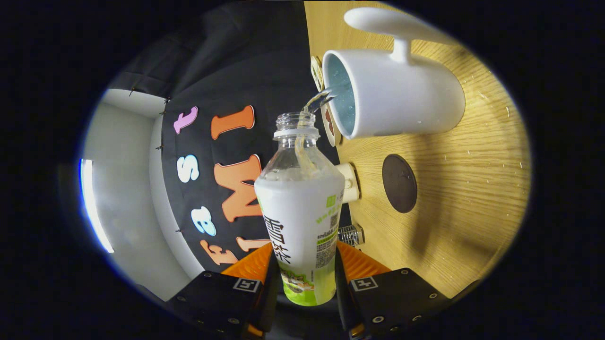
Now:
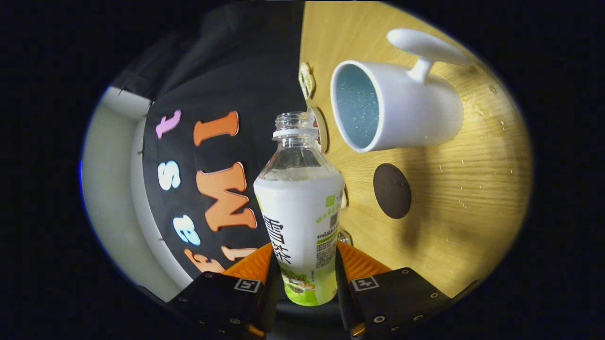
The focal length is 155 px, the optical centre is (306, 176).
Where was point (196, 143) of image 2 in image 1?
[214, 137]
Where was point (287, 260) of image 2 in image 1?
moved
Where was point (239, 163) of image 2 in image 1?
[255, 155]
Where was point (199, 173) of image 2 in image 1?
[217, 165]
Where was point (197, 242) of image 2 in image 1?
[213, 233]
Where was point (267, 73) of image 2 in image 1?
[279, 67]
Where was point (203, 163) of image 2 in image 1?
[220, 156]
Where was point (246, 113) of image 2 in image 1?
[261, 107]
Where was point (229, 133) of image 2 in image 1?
[245, 127]
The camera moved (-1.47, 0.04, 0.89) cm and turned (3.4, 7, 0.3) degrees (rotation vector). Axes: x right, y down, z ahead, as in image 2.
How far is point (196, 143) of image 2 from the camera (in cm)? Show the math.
Match in image 1: (214, 137)
Lens distortion: too large to triangulate
Depth ≈ 66.8 cm
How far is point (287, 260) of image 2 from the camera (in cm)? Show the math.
Match in image 1: it moved, so can't triangulate
Depth ≈ 9.7 cm
